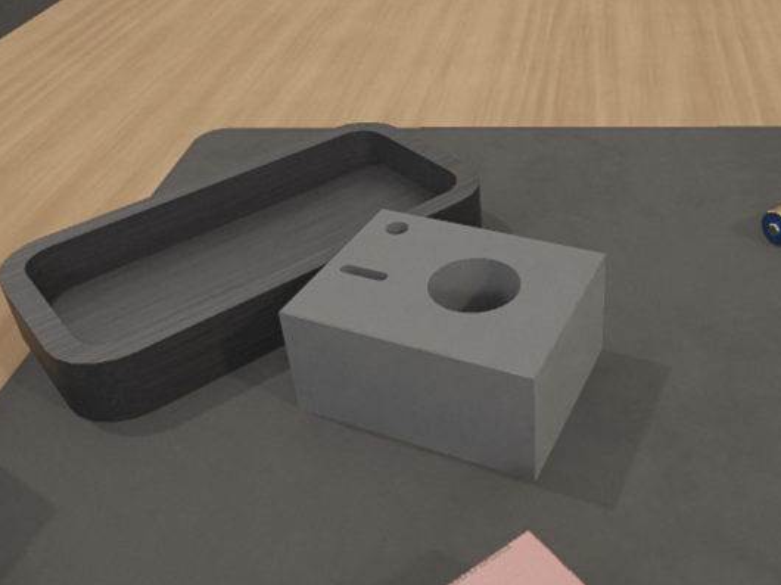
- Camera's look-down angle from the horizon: 36 deg
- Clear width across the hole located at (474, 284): 1 inch
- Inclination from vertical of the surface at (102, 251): 0 deg
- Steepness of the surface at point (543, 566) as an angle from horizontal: 0 deg
